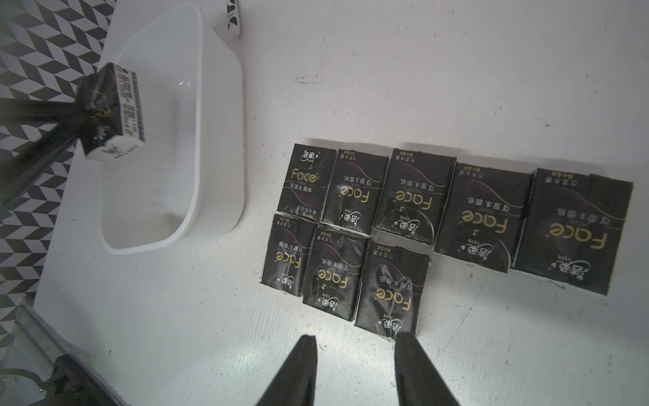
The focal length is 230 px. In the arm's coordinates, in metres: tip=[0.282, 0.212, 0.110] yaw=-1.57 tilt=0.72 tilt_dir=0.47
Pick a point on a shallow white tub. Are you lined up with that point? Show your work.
Shallow white tub: pixel (217, 140)
Going straight down, the gripper lands at: (381, 303)
Gap right in the image ≈ -0.147 m
Gap up in the image ≈ 0.129 m
Image right, in the arm's axes = (cos(yaw), sin(yaw)) = (cos(-1.57), sin(-1.57)) = (0.001, -1.000)
Image up, in the arm's axes = (-sin(yaw), cos(yaw)) = (1.000, 0.001)
Move = gap right * image right + gap up * image up = -0.147 * (0.001, -1.000) + 0.129 * (1.000, 0.001) = (0.129, 0.147) m
Goal = tip + move = (0.282, 0.212) + (0.129, 0.147) = (0.411, 0.359) m
Length of the move = sqrt(0.129^2 + 0.147^2) = 0.196 m
Lined up (within 0.02 m)? 0.196 >= 0.02, so no
